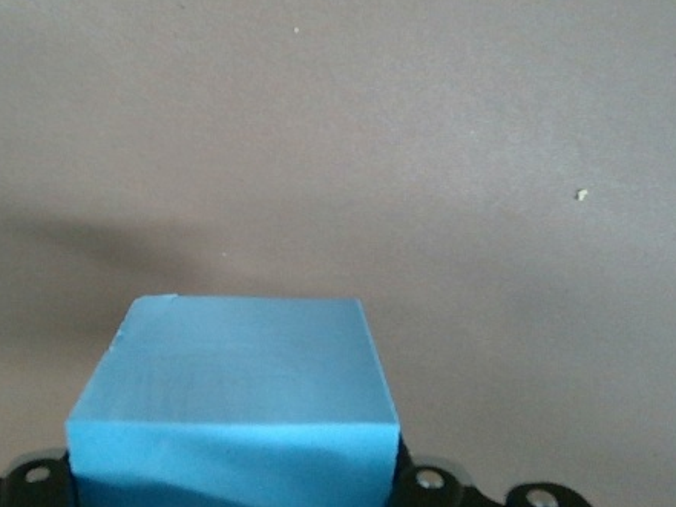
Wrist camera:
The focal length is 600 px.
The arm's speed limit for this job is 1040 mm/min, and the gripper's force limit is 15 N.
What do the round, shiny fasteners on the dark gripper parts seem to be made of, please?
They seem to be made of metal.
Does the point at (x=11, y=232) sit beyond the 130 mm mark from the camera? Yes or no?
yes
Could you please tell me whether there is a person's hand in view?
No, there isn't.
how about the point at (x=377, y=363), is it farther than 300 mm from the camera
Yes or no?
no
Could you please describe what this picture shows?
A blue block sits at the bottom of the view between dark gripper parts, above a plain greyish-brown surface with a few small specks on it.
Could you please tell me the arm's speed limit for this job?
The arm's speed limit is 1040 mm/min.
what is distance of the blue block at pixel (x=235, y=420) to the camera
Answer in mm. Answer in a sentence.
Seen from the camera, the blue block at pixel (x=235, y=420) lies at a depth of 109 mm.
